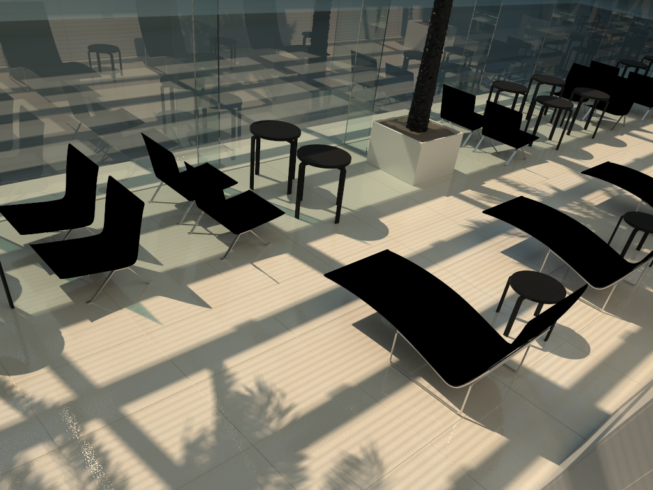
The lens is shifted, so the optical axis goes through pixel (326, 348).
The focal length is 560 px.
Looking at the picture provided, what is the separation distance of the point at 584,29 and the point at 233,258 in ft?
37.1

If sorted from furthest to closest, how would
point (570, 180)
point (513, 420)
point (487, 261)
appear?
point (570, 180) > point (487, 261) > point (513, 420)

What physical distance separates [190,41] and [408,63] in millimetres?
4220

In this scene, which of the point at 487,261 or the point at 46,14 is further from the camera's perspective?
the point at 487,261

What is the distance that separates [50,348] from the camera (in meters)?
4.81

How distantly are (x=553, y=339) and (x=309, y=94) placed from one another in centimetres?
519

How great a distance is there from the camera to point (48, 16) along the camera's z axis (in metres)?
5.55

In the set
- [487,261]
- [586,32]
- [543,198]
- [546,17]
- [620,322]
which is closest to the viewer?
[620,322]

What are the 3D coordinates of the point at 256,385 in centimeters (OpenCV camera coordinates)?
(-60, 31, 475)

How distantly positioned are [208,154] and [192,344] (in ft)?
11.3

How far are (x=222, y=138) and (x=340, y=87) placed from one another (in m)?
2.22

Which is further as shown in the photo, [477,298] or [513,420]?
[477,298]

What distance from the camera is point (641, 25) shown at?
14.5 meters

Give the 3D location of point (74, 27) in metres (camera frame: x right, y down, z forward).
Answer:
(-2.61, -3.32, 5.75)

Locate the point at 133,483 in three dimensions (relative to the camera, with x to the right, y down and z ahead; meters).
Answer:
(-1.34, 0.94, 3.87)

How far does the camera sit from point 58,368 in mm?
4637

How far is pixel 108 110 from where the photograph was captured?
21.1 ft

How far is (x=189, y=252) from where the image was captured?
6237mm

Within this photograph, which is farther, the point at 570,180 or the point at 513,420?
the point at 570,180

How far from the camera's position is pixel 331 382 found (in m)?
4.88

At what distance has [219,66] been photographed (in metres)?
7.08

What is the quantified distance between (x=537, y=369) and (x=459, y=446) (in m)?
1.42

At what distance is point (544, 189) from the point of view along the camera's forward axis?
8.86 m
